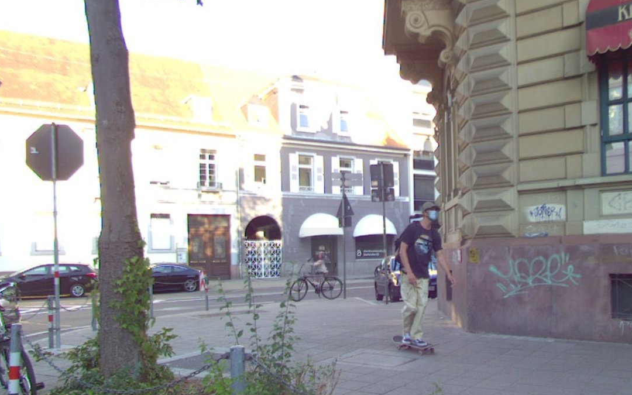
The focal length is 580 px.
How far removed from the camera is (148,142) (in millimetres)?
32286

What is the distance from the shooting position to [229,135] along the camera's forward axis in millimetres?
33707

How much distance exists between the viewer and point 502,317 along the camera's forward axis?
7556mm

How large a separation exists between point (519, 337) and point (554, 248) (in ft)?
3.95

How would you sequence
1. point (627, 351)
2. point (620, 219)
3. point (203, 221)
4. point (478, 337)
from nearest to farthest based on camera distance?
point (627, 351), point (620, 219), point (478, 337), point (203, 221)

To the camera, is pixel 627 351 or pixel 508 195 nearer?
pixel 627 351

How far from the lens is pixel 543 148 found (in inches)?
299

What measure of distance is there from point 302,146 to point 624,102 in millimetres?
29840

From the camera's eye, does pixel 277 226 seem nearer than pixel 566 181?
No

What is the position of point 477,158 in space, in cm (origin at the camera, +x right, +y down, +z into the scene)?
(225, -52, 804)

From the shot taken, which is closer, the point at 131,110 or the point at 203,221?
the point at 131,110

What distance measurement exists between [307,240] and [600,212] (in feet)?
102

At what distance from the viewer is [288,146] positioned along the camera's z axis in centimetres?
3616

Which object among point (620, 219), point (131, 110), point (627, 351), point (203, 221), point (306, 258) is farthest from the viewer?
point (306, 258)

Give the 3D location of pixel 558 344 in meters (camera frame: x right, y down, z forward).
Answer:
(2.89, 1.69, 6.63)

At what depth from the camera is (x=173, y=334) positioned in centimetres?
564

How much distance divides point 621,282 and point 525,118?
243 cm

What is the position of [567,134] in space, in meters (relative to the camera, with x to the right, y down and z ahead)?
(3.24, -0.78, 7.39)

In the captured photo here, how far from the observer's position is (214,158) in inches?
1343

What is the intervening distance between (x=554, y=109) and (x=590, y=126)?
0.56m

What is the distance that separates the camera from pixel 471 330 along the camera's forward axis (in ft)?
25.9

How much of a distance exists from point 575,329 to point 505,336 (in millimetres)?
892

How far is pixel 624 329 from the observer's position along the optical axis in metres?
6.61
